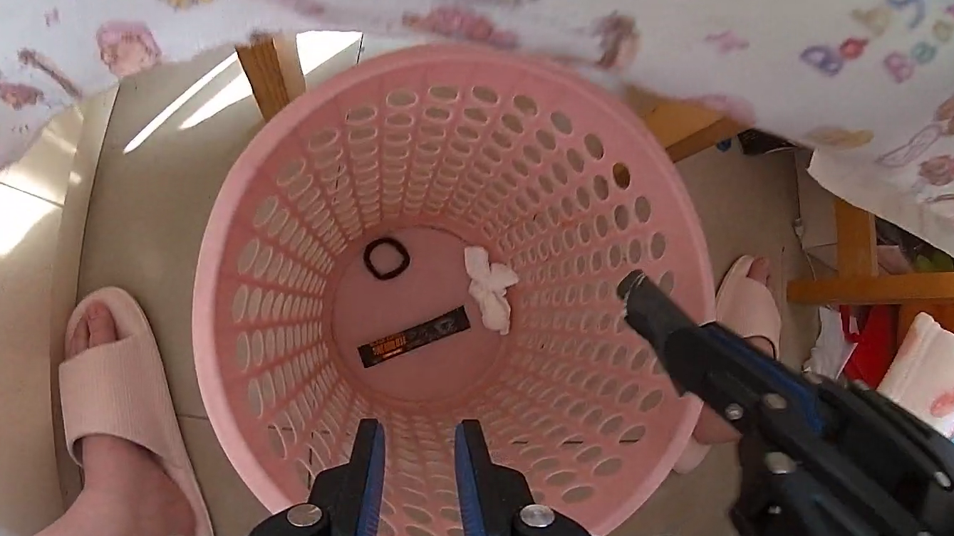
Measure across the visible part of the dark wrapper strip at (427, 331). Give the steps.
Physical size ~ 10.0 cm
Edge pixels: (360, 358), (467, 316)
Size in the image = sqrt((467 - 360)**2 + (358 - 316)**2) = 115 px
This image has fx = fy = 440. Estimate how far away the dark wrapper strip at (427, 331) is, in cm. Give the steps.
Depth = focal length * physical size / size in the image = 440 * 10.0 / 115 = 38.3 cm
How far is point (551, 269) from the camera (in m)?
0.32
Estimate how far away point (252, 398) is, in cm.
17.7
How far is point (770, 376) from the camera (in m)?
0.10
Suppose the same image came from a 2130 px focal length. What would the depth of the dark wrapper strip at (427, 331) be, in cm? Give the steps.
Depth = focal length * physical size / size in the image = 2130 * 10.0 / 115 = 185.2 cm
